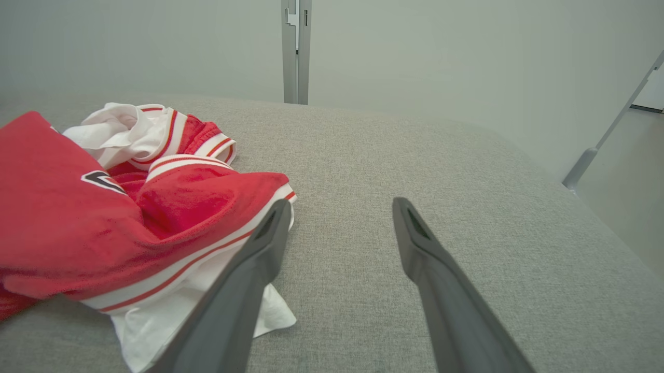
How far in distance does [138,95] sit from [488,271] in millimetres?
534

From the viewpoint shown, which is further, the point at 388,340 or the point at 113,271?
the point at 388,340

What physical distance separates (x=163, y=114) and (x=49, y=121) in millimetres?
222

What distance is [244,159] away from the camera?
0.288 metres

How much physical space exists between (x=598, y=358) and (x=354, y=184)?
0.239 metres

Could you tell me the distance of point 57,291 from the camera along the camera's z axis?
0.394 feet

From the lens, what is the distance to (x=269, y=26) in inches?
24.16

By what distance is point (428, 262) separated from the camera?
0.256 feet

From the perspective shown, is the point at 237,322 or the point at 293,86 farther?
the point at 293,86

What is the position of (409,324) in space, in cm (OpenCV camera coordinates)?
(5.5, 9.8, 17.7)

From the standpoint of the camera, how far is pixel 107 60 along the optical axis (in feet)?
2.122

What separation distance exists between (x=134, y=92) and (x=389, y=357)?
0.515 meters

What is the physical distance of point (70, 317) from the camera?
6.14 inches

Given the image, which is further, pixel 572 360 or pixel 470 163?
pixel 470 163

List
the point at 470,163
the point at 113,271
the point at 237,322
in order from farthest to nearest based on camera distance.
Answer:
the point at 470,163
the point at 113,271
the point at 237,322

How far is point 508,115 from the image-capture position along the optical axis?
751 mm

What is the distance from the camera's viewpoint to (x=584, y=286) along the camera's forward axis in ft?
0.711

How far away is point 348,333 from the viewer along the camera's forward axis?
170 millimetres

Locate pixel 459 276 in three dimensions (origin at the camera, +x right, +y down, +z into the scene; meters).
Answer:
(0.036, 0.026, 0.071)

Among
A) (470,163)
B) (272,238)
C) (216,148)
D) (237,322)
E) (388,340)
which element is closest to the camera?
(237,322)

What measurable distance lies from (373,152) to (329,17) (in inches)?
17.76

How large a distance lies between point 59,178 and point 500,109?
916 mm

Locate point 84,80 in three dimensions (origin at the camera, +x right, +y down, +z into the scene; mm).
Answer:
(-684, -293, 678)
